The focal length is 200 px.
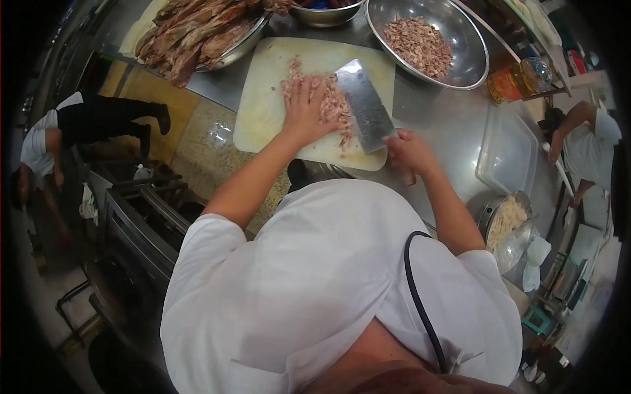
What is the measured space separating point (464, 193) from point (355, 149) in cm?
38.4

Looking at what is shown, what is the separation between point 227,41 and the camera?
333 mm

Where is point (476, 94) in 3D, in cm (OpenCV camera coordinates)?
(54.1, -32.8, 47.4)

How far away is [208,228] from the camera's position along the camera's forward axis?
0.846 feet

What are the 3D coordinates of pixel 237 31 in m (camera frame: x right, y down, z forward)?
(-0.192, -0.374, 0.337)

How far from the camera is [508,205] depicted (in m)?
0.444

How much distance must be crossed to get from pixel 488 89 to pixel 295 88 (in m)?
0.686

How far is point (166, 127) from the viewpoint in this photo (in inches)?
52.92

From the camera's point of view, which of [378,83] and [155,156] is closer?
[378,83]

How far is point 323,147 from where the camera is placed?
0.480 m

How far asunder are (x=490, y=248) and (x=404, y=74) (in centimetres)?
65.6

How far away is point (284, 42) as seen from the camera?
0.444 meters

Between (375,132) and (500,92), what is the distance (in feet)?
1.729

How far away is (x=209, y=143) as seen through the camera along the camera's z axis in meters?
1.367

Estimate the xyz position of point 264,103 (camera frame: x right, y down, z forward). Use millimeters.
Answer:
(-139, -220, 469)

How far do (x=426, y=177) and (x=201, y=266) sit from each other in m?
0.420

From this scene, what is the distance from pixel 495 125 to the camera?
0.461 m

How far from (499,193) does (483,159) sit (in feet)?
0.495

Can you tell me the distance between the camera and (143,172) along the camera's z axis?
3.116 ft
